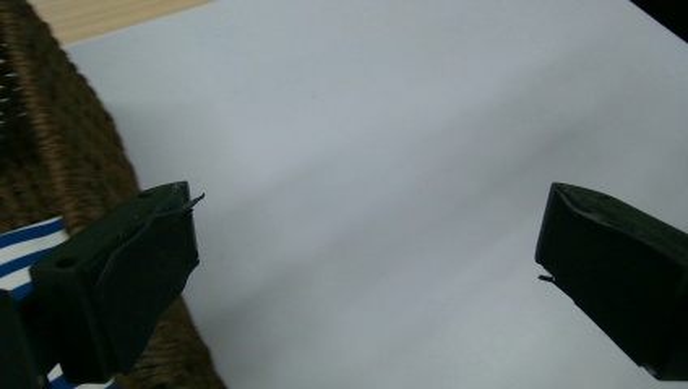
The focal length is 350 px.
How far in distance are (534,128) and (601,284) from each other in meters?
0.289

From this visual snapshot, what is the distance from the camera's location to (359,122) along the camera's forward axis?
297 millimetres

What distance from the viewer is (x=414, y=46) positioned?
13.69 inches

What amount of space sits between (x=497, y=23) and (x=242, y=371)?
411mm

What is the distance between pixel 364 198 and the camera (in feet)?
0.873

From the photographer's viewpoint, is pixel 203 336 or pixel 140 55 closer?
pixel 203 336

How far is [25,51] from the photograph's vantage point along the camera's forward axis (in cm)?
14.5

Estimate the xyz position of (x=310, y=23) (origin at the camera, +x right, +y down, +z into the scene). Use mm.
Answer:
(-31, -167, 342)

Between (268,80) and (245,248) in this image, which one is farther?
(268,80)

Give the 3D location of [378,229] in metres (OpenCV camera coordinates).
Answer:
(0.027, 0.026, 0.257)

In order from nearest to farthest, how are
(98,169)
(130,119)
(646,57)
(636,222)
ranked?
(636,222)
(98,169)
(130,119)
(646,57)

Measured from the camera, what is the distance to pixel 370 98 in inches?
12.22

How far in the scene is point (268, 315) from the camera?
221 mm

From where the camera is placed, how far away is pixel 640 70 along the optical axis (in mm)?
383

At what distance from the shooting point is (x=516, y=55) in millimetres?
363

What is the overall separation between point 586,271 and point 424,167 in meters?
0.214

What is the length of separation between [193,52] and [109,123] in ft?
0.332
